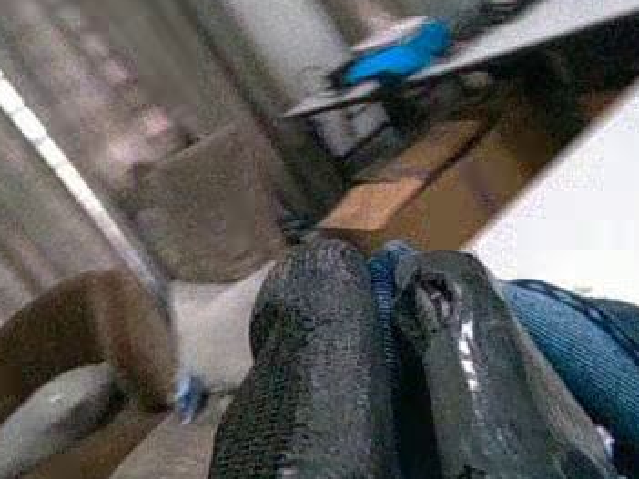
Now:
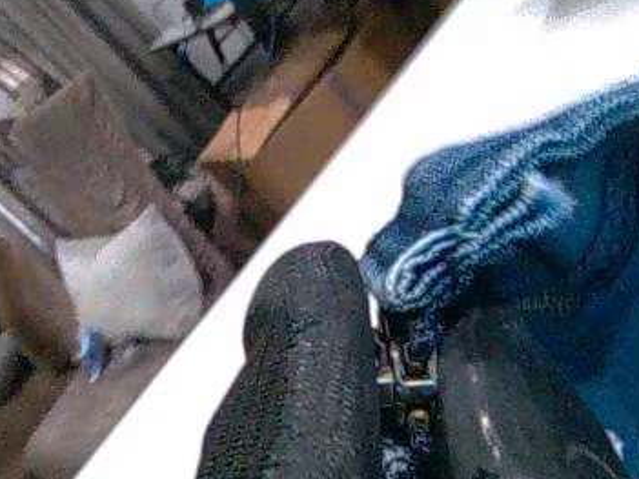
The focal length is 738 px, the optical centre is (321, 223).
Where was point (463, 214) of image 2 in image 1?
moved
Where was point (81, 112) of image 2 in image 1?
[221, 162]
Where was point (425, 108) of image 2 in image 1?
[584, 196]
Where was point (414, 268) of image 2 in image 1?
moved
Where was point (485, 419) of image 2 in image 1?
on the gripper
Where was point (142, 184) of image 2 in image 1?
[267, 240]
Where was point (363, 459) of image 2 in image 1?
on the gripper
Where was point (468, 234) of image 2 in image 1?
moved
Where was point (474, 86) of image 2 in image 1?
out of view
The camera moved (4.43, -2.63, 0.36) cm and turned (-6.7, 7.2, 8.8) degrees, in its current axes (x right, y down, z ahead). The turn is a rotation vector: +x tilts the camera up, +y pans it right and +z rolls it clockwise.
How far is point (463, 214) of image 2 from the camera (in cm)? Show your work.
In image 1: it moved, so can't triangulate
Depth ≈ 8.0 cm
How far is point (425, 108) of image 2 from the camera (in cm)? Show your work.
In image 1: (584, 196)
Lens distortion: small
Without the rotation = (584, 196) rotated by (6.7, -7.2, -8.8) degrees = (473, 79)
Disparity in x = 473 - 425 = 48 px
Pixels from centre = 473 - 321 = 152 px
Depth = (focal length · move right - pixels from centre · move ahead) / disparity = (738 · 4.43 - 152 · 0.36) / 48 = (3269.34 - 54.72) / 48 = 3214.62 / 48 = 67.0 cm
